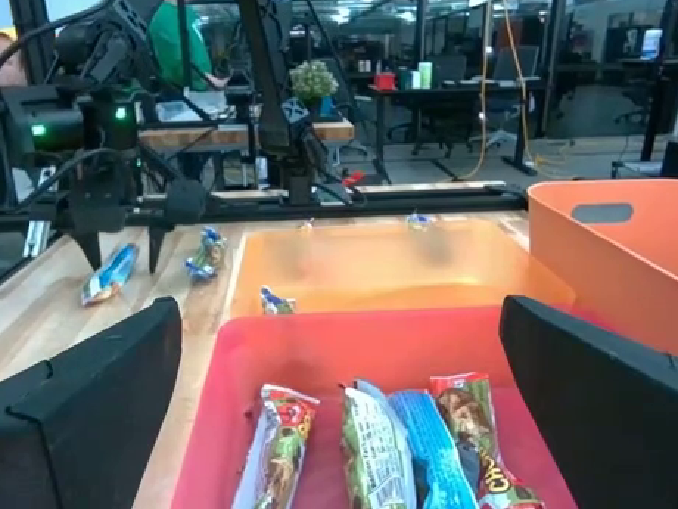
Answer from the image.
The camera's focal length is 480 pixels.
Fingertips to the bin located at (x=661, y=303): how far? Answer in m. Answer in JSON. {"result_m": 0.238}
